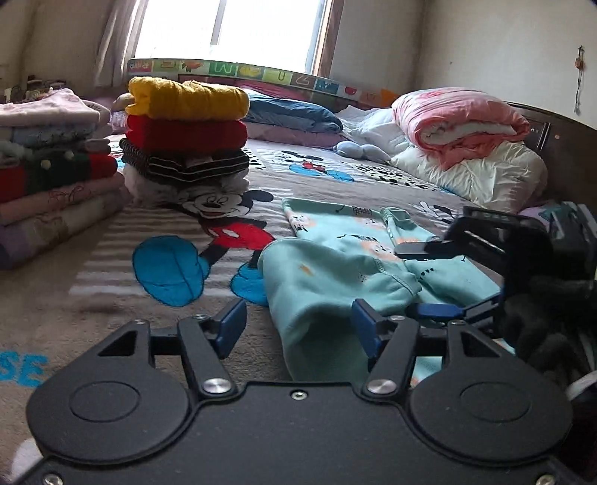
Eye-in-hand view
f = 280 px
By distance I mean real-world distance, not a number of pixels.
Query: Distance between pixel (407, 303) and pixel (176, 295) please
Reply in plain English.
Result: Just about 204 mm.
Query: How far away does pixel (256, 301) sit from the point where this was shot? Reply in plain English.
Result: It's about 240 mm away.
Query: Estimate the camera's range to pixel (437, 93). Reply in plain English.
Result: I'd estimate 1048 mm.
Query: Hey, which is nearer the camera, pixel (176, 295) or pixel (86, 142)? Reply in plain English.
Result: Pixel (176, 295) is closer to the camera.
